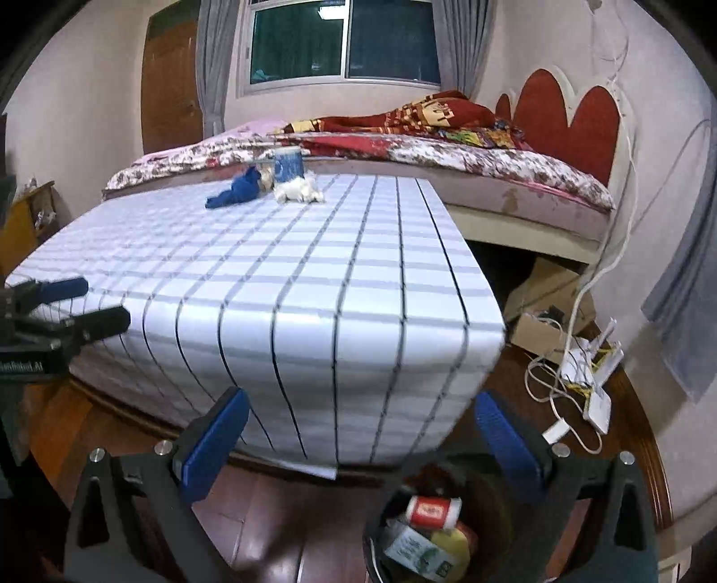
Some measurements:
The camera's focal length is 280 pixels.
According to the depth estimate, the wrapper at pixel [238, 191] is 16.3 in from the camera.
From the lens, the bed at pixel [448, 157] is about 24.2 in away.
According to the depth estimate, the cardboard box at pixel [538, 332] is 27.5 in from the camera.
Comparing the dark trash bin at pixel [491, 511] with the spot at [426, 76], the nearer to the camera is the dark trash bin at pixel [491, 511].
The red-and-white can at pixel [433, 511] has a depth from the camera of 12.9 in.
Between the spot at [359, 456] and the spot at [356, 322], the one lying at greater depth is the spot at [359, 456].
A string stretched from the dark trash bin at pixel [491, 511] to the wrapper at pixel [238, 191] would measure 27.0 in.
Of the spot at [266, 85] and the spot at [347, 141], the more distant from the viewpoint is the spot at [266, 85].
